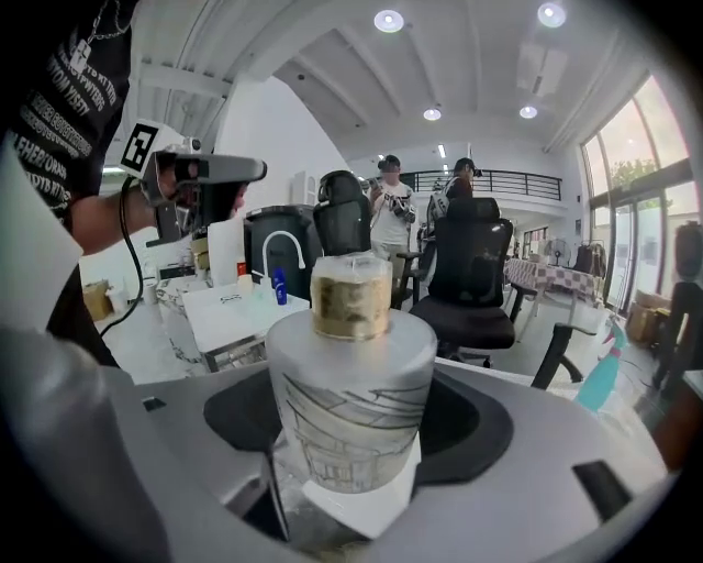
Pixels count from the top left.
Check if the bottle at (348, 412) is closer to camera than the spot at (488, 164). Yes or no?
yes
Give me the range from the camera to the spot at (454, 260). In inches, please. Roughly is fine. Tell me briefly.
The spot at (454, 260) has a depth from the camera of 40 inches.
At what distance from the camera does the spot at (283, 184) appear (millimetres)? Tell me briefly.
Seen from the camera, the spot at (283, 184) lies at a depth of 2277 millimetres.
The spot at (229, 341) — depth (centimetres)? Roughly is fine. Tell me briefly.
The spot at (229, 341) has a depth from the camera of 48 centimetres.
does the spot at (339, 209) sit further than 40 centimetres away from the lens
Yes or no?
yes
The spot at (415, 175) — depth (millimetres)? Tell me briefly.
The camera sees the spot at (415, 175) at a depth of 5293 millimetres.
